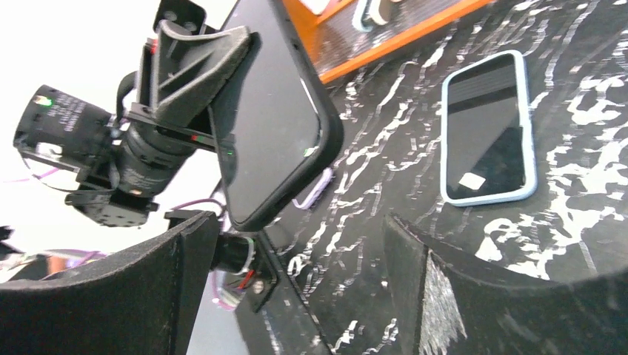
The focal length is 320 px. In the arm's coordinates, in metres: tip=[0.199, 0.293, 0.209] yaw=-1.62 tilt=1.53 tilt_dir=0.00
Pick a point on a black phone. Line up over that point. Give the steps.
Black phone: pixel (275, 120)
Going straight down, the gripper lands at: (297, 218)
Offset right in the picture ≈ 0.019 m, after correcting for the viewing angle (in raw pixels, the point is left of the landing spot)
Offset up in the picture ≈ 0.031 m
Picture right, in the arm's axes = (cos(yaw), sin(yaw)) = (cos(-1.62), sin(-1.62)) = (-0.049, -0.999)
Picture up, in the arm's axes = (-sin(yaw), cos(yaw)) = (0.999, -0.049)
Move = offset right · picture right + offset up · picture up = 0.019 · (-0.049, -0.999) + 0.031 · (0.999, -0.049) = (0.030, -0.020) m
Goal = tip + move = (0.199, 0.293) + (0.030, -0.020) = (0.229, 0.273) m
Length of the move = √(0.030² + (-0.020)²) = 0.036 m
Lined up already (within 0.02 m)? 0.036 ≥ 0.02, so no
